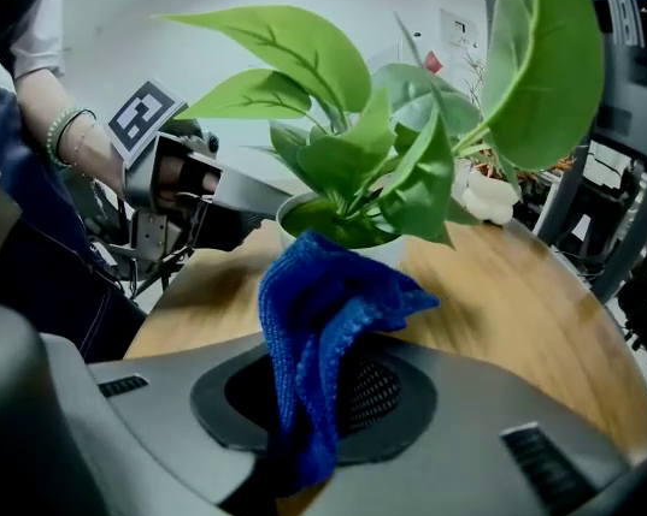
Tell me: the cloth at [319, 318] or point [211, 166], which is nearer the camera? cloth at [319, 318]
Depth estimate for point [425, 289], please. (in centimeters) 17.2
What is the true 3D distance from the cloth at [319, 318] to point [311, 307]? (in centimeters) 0.8
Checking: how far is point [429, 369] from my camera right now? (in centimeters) 6.1
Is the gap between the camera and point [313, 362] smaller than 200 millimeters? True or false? true
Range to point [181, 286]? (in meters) 0.184
